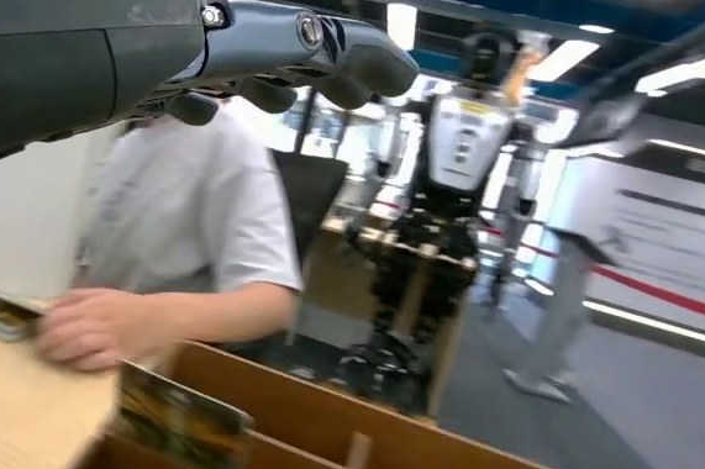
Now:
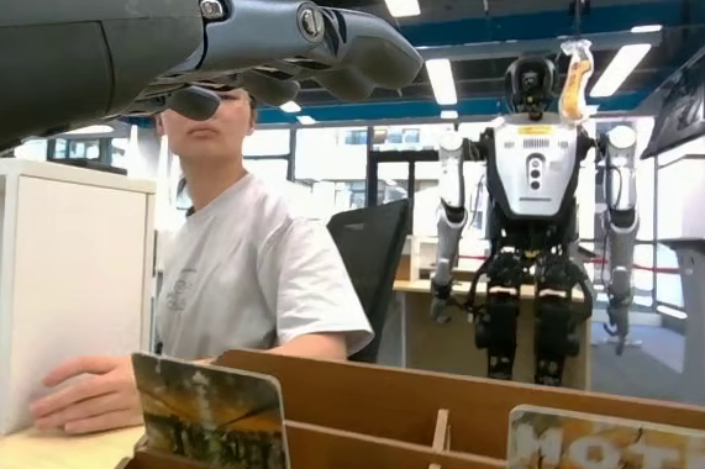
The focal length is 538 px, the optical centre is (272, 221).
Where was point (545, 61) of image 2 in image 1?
[501, 42]
